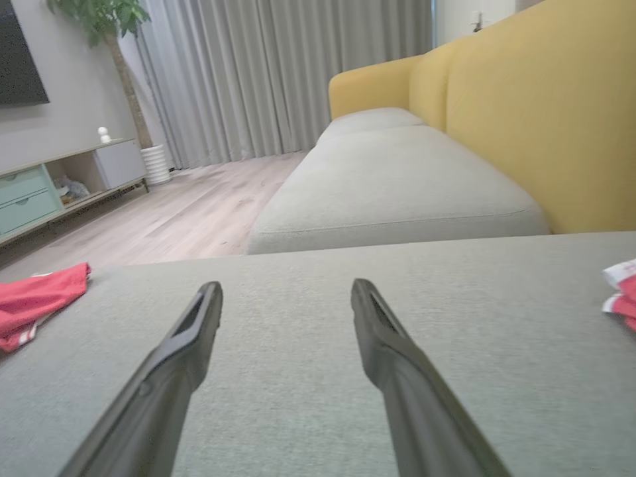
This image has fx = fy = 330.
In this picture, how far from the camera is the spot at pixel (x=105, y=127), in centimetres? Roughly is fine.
292cm
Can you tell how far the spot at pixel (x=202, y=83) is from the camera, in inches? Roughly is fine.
140in
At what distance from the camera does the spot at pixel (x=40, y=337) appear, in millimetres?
314mm
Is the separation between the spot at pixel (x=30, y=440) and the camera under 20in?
yes
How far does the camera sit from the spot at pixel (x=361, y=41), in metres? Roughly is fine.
3.29m
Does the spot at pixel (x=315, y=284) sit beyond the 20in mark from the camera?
no
